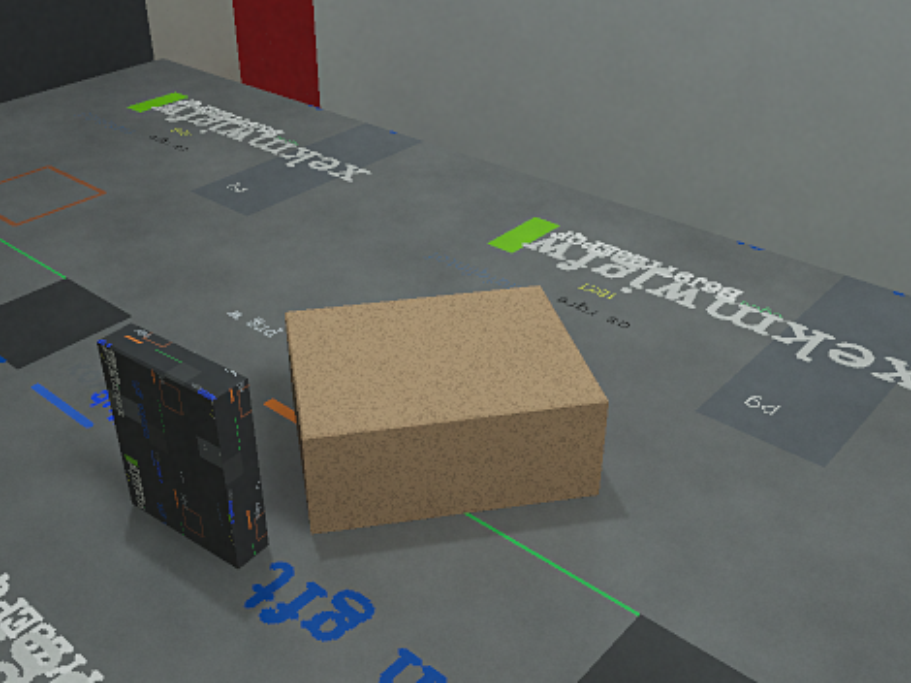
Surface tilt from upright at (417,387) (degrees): 90
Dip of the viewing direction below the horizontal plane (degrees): 33
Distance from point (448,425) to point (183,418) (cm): 9
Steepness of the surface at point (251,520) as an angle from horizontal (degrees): 90
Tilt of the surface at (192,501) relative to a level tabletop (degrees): 90
